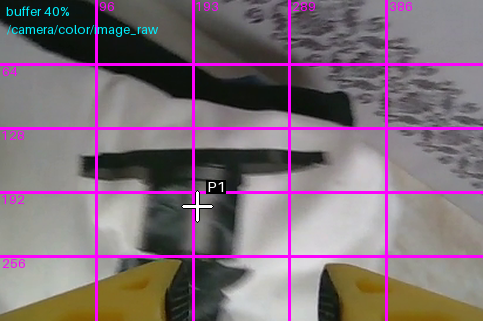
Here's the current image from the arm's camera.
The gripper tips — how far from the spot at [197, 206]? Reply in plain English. I estimate 8.8 cm.
